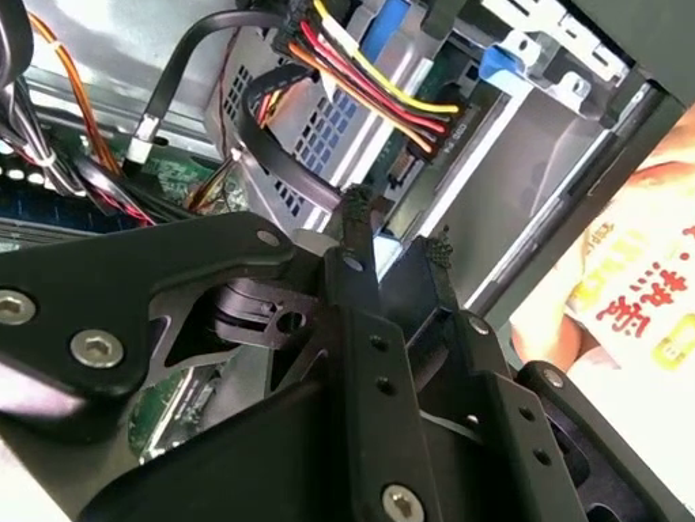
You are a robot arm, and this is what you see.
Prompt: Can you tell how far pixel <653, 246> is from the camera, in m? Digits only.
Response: 0.660

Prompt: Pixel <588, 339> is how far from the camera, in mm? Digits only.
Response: 710

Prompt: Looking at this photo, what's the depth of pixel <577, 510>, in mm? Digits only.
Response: 74

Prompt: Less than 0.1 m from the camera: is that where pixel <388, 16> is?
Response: No

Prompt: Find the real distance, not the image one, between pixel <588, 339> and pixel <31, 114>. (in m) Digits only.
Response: 0.692

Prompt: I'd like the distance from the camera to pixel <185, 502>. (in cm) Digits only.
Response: 5.9

